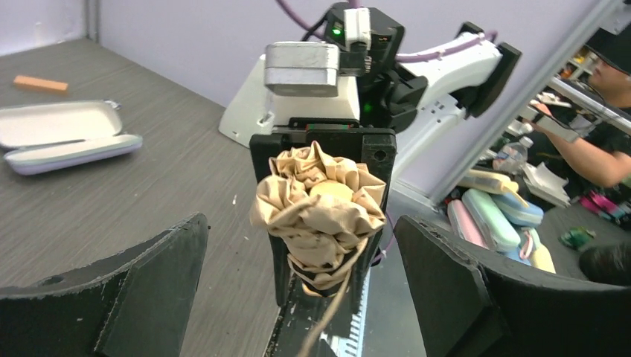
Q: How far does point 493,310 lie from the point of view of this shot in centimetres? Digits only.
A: 7.4
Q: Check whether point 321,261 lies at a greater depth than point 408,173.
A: No.
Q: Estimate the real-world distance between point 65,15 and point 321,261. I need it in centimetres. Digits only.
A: 94.0
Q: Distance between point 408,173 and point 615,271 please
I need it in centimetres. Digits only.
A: 264.0
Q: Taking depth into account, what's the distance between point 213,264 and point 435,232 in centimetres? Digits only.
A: 44.1
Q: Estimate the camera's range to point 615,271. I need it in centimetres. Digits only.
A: 241.2
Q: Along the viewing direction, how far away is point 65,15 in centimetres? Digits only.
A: 75.9
